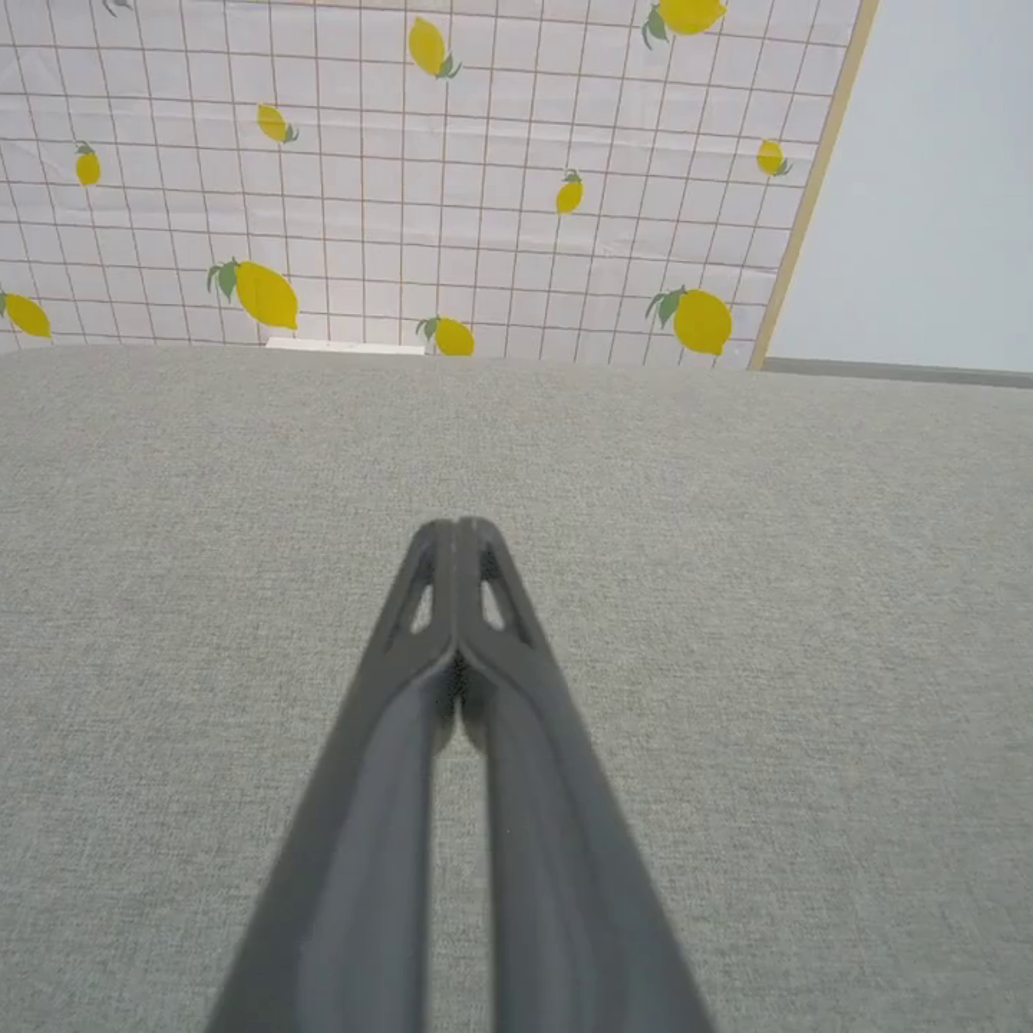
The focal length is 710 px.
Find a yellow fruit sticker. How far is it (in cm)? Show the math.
Position in the image: (695, 310)
Edge pixels: (651, 299), (728, 335)
Span in pixels = √((728 - 651)² + (335 - 299)²) = 85 px
Physical span ≈ 10.8 cm
Depth = focal length × physical span / span in pixels = 710 × 10.8 / 85 = 90.2 cm
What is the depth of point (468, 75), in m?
0.718
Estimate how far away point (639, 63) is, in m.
0.705
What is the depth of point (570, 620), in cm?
24.6
